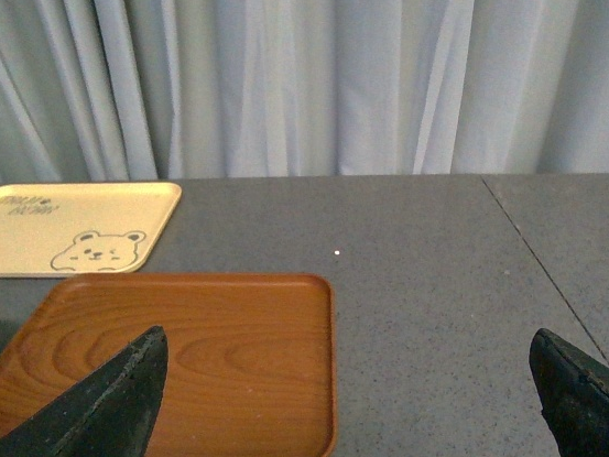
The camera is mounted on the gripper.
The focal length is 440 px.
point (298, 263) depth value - 52.4 centimeters
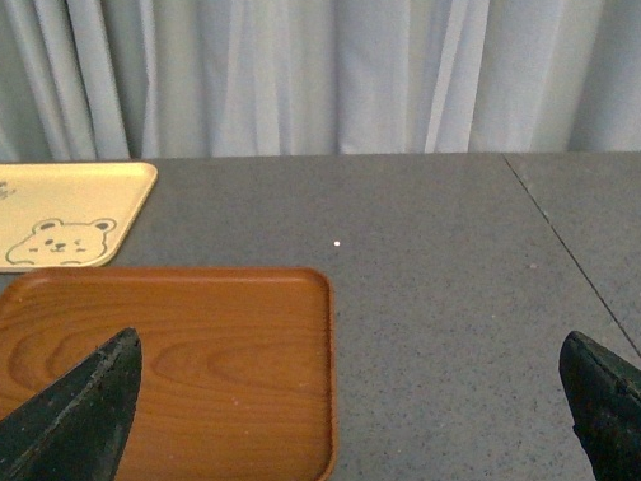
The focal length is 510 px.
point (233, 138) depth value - 69.5 centimeters
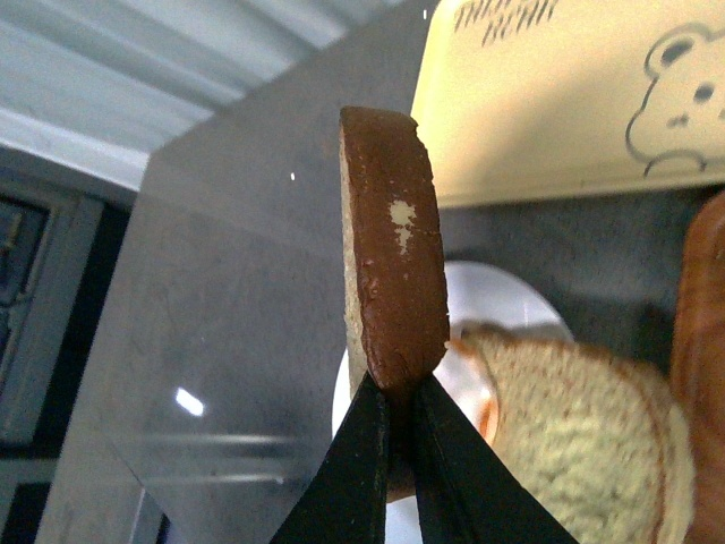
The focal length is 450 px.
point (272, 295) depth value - 53.4 centimeters
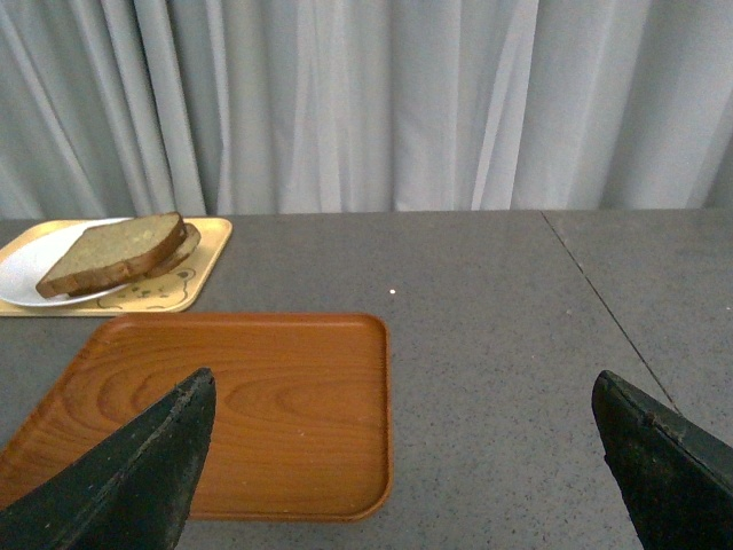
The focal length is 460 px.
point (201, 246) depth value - 64.0 centimeters
